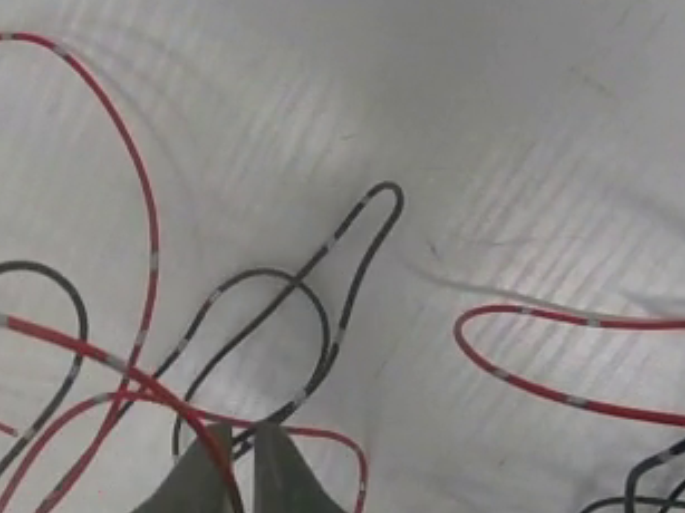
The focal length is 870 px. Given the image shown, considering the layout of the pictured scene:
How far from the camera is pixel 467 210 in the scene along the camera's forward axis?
186mm

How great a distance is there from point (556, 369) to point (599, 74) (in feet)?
0.197

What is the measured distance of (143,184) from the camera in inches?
7.37

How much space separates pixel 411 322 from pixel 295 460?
0.226 ft

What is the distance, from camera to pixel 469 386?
19.1cm

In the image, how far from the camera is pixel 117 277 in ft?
0.623

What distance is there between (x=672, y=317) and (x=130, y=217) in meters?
0.116

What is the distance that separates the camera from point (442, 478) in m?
0.194

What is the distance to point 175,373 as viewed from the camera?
19.2cm

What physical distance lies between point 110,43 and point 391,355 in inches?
3.49

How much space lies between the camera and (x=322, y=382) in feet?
0.629

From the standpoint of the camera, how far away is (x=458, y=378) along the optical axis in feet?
0.625

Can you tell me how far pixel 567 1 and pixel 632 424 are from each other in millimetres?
88

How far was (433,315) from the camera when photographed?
0.620 feet

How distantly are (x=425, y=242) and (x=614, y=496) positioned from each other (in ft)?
0.230

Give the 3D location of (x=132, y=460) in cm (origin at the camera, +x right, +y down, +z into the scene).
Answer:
(-4.8, 4.7, 19.5)

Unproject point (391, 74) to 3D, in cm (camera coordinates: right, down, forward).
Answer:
(1.0, -3.6, 18.3)

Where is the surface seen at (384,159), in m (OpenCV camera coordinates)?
(0.009, -0.020, 0.185)
